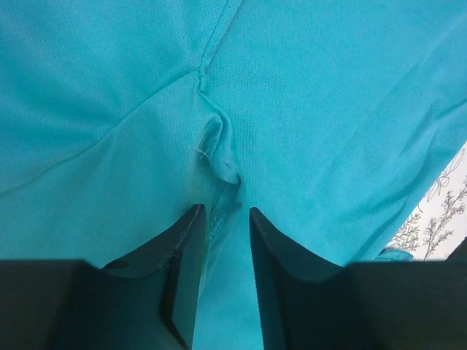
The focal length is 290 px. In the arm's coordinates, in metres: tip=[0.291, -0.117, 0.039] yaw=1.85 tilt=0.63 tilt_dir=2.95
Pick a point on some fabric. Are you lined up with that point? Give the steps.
Fabric: at (315, 113)
Spot straight below the gripper: (214, 197)
Offset right in the image ~ 0.063 m
Offset up in the image ~ 0.046 m
Image right, in the arm's axes = (cos(yaw), sin(yaw)) = (cos(1.85), sin(1.85)) = (-0.276, 0.961)
Image up, in the arm's axes = (-sin(yaw), cos(yaw)) = (-0.961, -0.276)
Move = offset right * image right + offset up * image up = 0.063 * (-0.276, 0.961) + 0.046 * (-0.961, -0.276) = (-0.062, 0.048) m
Target = tip + move = (0.291, -0.117) + (-0.062, 0.048) = (0.229, -0.069) m
Length of the move = sqrt((-0.062)**2 + 0.048**2) = 0.078 m
Lined up (within 0.02 m)? 0.078 >= 0.02, so no
